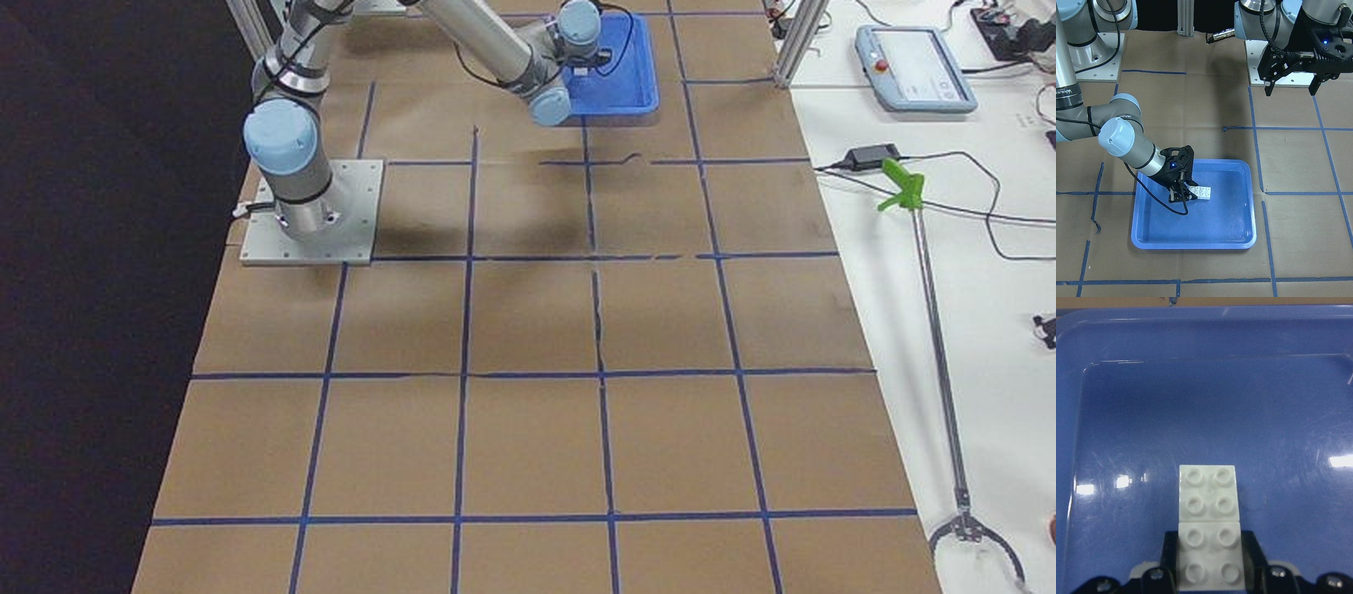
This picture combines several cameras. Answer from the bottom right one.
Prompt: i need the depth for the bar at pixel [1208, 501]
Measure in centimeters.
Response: 15.5

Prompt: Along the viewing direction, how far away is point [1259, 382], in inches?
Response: 8.7

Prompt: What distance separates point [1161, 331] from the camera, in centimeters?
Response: 20.8

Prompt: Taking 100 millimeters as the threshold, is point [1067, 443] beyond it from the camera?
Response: Yes.

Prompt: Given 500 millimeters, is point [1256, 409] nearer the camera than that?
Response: Yes.

